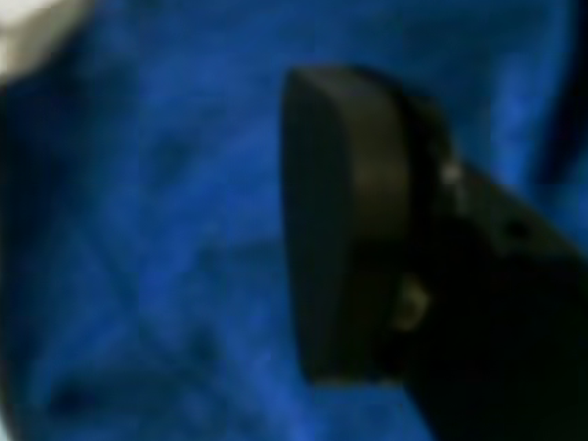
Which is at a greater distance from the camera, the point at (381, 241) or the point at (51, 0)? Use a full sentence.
Checking the point at (381, 241) against the point at (51, 0), the farther from the camera turns out to be the point at (51, 0).
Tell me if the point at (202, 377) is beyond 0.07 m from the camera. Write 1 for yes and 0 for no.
1
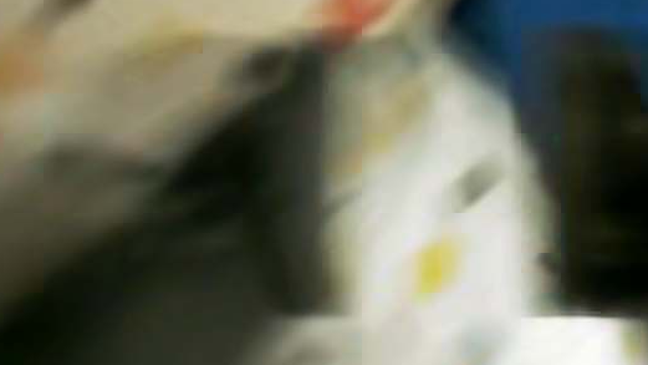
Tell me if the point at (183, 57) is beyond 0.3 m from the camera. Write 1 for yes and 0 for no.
0
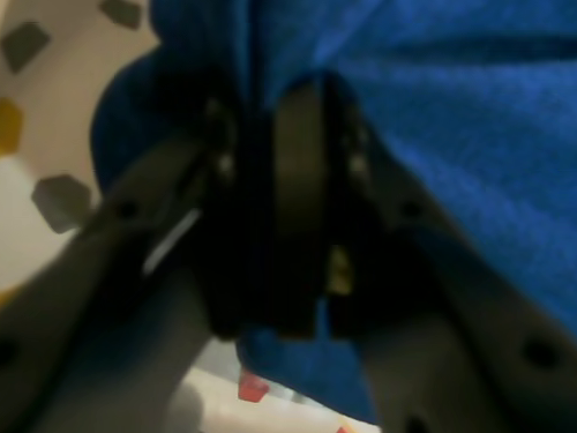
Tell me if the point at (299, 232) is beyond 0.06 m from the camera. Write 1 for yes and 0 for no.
1
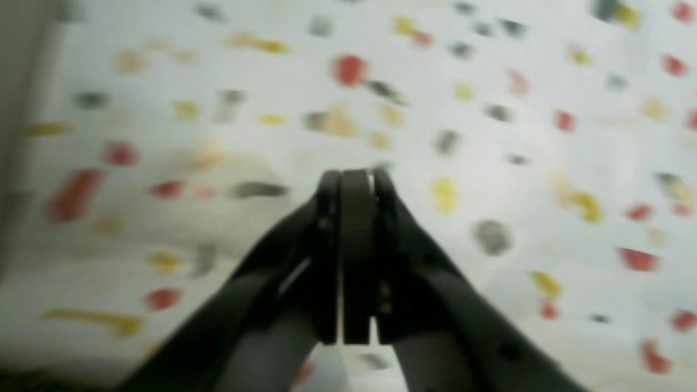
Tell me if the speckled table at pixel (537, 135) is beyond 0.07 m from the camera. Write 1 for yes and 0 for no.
1
